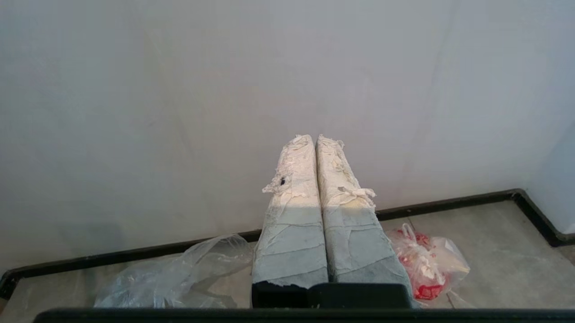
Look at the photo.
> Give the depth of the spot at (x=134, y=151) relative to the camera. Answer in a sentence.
The spot at (x=134, y=151) sits about 625 mm away.
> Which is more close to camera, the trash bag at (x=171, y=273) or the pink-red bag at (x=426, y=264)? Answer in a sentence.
Pretty sure it's the trash bag.
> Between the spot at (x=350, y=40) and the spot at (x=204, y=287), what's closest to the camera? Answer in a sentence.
It's the spot at (x=350, y=40).
